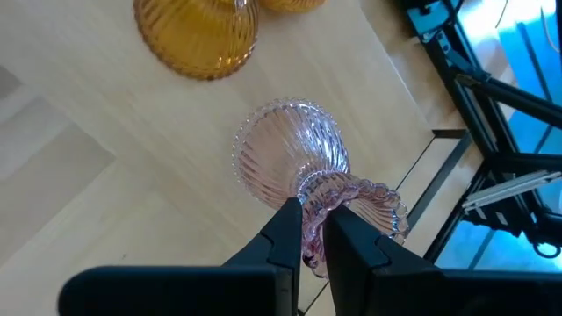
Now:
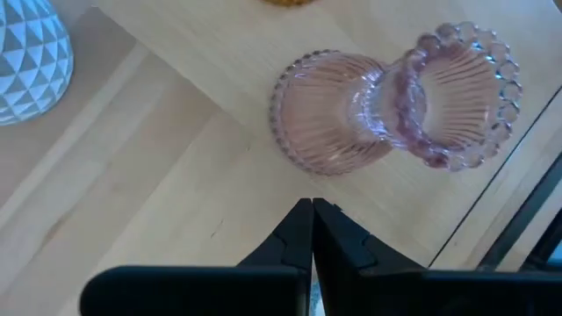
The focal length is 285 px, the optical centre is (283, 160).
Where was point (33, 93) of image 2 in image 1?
out of view
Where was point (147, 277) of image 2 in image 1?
on the gripper
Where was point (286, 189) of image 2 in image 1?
[198, 223]
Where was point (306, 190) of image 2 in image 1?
[218, 225]
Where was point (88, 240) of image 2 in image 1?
out of view
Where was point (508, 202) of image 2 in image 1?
hidden
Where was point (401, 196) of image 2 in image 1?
hidden
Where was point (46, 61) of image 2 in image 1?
out of view
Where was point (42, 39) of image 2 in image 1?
out of view
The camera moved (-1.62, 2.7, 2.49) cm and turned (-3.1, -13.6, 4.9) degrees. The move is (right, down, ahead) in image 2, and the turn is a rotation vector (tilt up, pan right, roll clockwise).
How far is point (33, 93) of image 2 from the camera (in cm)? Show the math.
Match in image 1: out of view, so can't triangulate
Estimated depth ~ 21.3 cm
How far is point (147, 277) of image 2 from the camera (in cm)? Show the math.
Match in image 1: it moves with the camera, so can't triangulate
Estimated depth ~ 3.5 cm
